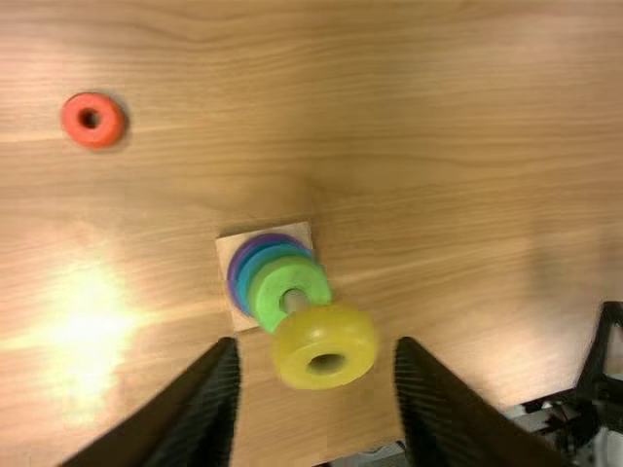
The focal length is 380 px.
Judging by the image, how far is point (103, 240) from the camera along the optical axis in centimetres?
32.0

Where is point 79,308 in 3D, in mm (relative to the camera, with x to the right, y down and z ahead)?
(-199, 65, 318)

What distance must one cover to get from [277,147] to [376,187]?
0.346 feet

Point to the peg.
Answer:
[295, 302]

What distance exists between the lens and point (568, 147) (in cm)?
44.3

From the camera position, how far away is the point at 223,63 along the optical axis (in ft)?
1.10

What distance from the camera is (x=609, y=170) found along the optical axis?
0.46 m

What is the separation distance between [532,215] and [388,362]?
9.31 inches

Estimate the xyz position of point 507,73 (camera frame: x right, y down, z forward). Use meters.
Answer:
(0.212, -0.174, 0.415)

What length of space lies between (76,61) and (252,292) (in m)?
0.24

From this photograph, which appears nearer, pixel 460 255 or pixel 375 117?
pixel 375 117

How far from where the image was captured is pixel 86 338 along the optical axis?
1.053 feet

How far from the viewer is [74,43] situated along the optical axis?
0.30 meters

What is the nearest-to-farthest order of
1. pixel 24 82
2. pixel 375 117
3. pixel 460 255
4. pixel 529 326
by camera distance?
pixel 24 82 → pixel 375 117 → pixel 460 255 → pixel 529 326

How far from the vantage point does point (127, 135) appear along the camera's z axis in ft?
1.05

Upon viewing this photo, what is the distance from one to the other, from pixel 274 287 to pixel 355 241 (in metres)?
0.16

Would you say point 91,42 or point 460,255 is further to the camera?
point 460,255

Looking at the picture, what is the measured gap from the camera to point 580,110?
0.45 meters
